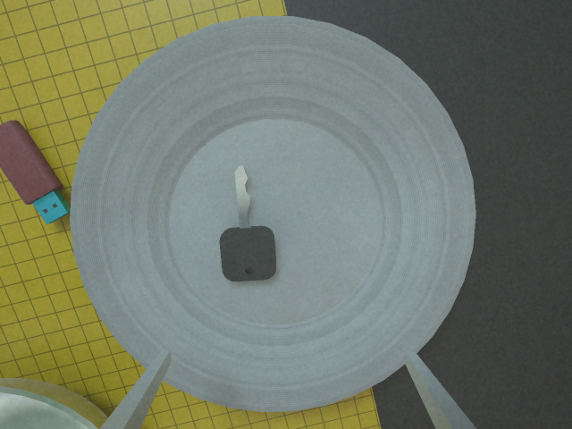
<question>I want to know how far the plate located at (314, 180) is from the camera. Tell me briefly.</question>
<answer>170 mm from the camera.</answer>
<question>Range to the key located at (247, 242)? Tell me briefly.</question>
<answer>Somewhere near 171 mm.</answer>
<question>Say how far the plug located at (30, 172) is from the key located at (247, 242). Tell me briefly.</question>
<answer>About 103 mm, straight-line.</answer>
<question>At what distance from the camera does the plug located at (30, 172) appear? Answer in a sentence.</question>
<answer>The depth is 162 mm.</answer>
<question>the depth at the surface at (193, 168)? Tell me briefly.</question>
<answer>168 mm or so.</answer>
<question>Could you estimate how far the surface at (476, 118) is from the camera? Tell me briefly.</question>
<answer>Approximately 172 mm.</answer>
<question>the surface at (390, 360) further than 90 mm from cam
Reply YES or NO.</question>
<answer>YES.</answer>
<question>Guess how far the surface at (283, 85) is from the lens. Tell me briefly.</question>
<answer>Depth: 156 mm.</answer>
